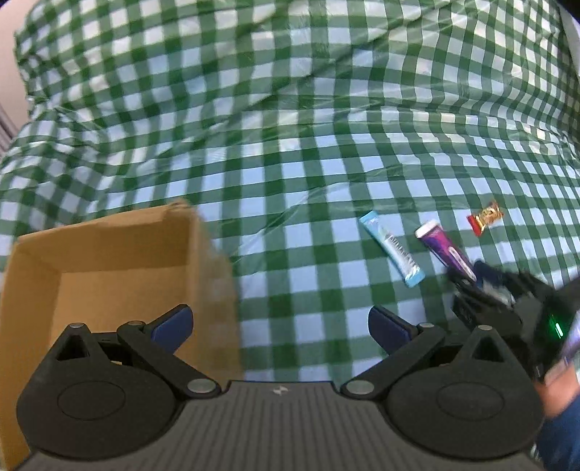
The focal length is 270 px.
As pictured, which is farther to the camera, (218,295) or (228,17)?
(228,17)

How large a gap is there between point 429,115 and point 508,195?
0.198 m

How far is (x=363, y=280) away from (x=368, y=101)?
302 millimetres

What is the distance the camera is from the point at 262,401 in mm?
54

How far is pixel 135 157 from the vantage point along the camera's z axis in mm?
431

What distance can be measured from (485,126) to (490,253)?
292 millimetres

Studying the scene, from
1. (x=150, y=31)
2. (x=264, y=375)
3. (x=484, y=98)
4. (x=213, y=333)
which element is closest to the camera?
(x=213, y=333)

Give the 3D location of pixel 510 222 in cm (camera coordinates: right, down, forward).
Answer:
(35.0, -3.0, 30.2)

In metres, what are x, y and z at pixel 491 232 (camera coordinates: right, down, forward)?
(0.299, -0.014, 0.300)

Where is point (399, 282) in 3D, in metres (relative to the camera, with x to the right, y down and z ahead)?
(0.136, 0.047, 0.290)

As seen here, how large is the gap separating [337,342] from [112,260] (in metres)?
0.276

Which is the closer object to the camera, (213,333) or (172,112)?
(213,333)

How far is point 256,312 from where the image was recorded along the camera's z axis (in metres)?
0.295

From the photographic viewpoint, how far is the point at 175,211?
20.9 cm

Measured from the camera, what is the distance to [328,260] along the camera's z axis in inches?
12.36

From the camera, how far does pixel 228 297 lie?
272 mm

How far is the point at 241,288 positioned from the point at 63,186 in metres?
0.366

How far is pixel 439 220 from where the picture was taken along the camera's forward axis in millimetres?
319

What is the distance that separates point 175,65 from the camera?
0.343 m

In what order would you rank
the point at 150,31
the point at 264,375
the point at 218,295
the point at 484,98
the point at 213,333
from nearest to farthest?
the point at 213,333
the point at 218,295
the point at 264,375
the point at 150,31
the point at 484,98

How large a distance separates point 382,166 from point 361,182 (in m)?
0.047

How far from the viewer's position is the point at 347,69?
0.358 meters

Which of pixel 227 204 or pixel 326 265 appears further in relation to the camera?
pixel 227 204
